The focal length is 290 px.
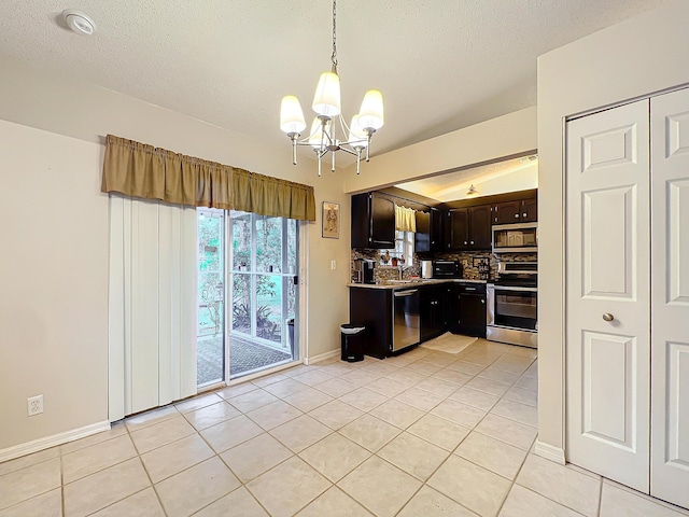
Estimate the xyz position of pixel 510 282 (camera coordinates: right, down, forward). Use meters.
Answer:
(2.66, 0.39, 4.67)

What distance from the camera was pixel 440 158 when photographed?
309 centimetres

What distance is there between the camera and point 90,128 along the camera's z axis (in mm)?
2223

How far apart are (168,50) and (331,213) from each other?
2363 millimetres

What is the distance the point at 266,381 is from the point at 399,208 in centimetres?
320

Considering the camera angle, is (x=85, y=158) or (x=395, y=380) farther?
(x=395, y=380)

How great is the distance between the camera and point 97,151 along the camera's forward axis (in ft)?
7.30

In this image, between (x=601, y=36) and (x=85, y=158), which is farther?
(x=85, y=158)

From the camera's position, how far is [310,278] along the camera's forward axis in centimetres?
372

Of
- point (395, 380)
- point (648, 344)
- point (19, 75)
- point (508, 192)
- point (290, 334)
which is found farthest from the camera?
point (508, 192)

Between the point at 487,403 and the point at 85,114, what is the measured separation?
405 centimetres

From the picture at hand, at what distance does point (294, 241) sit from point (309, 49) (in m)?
2.17

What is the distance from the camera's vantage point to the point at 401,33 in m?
2.09

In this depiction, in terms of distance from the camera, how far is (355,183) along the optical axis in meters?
4.05

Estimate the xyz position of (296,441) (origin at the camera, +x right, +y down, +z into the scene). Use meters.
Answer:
(-0.34, 1.29, 2.07)

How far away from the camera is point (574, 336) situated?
182cm

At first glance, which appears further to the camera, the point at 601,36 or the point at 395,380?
the point at 395,380

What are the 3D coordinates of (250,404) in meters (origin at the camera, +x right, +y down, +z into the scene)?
(-0.85, 1.32, 2.63)

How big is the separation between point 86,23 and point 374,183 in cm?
283

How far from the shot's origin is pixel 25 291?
1.94 m

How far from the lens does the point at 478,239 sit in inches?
207

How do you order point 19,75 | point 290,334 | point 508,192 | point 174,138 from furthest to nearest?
point 508,192
point 290,334
point 174,138
point 19,75

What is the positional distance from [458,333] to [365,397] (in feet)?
9.89
